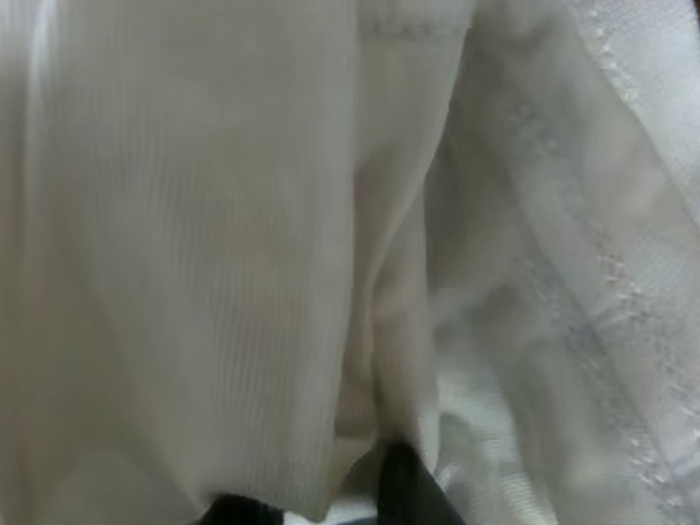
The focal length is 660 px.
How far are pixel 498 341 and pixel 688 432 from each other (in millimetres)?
26

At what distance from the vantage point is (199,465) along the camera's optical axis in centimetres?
8.2

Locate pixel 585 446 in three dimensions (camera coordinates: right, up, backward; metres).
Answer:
(0.031, -0.024, -0.087)

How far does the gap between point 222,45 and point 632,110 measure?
0.048m

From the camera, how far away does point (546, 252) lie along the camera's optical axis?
0.271 ft

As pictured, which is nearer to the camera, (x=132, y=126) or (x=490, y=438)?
(x=132, y=126)

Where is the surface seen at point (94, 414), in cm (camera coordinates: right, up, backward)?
(-3.3, -1.9, -8.3)

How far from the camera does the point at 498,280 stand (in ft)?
0.281

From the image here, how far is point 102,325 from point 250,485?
0.087 feet

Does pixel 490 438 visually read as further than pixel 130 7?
Yes

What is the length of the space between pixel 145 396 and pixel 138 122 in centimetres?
3.3

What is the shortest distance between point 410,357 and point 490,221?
0.020 metres

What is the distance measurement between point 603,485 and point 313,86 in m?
0.064

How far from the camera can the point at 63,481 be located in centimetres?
8.6

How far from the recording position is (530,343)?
87 mm

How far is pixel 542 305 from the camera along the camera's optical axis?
0.278ft

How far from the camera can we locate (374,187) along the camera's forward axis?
3.13 inches

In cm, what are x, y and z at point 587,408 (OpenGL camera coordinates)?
(3.1, -1.9, -8.6)

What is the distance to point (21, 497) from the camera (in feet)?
0.283

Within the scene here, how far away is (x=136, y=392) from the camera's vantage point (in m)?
0.081
